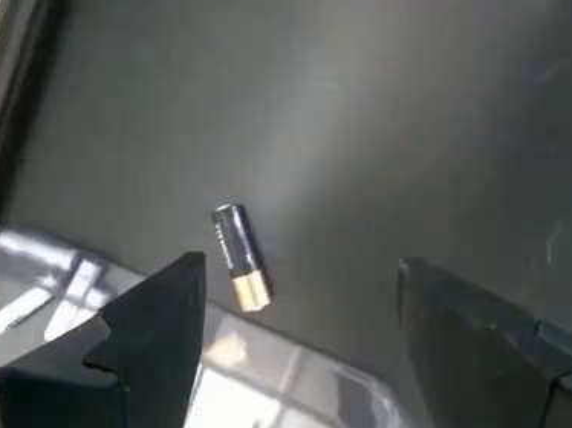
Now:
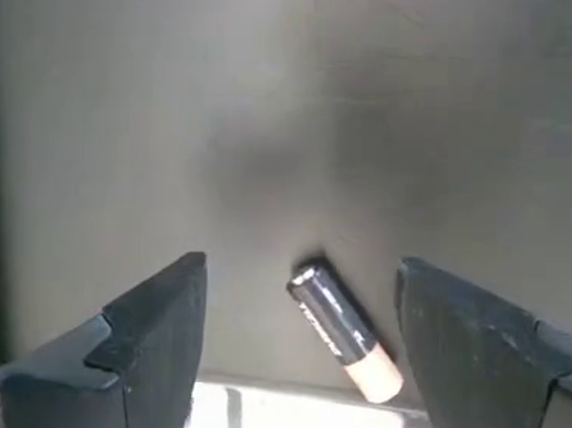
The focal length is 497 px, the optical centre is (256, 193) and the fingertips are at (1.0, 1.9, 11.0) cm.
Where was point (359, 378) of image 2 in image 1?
[240, 288]
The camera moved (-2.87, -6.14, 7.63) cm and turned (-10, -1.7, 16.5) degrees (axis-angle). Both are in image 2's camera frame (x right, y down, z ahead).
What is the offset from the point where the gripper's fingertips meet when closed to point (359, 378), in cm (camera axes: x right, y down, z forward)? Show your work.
Same point in image 1: (240, 288)
Lens distortion: small
With the camera's turn undone = (240, 288) rotated by (10, 1.7, -16.5) degrees = (270, 200)
Disparity in y = 200 - 378 = -178 px
Pixels from centre = 200 - 193 = 7 px
Depth = (focal length * move down - pixels from centre * move ahead) / disparity = (497 * (-6.14) - 7 * 7.63) / (-178) = (-3051.58 - 53.41) / (-178) = -3104.99 / (-178) = 17.4 cm
Right of the camera = (x - centre x) * depth / focal length = (359 - 256) * 17.4 / 497 = 3.6 cm
Down from the camera = (y - centre y) * depth / focal length = (378 - 193) * 17.4 / 497 = 6.5 cm
Offset = (right, down, depth) - fingertips = (3.6, 6.5, 17.4) - (1.0, 1.9, 11.0) = (2.6, 4.6, 6.4) cm
Between the fingers? no
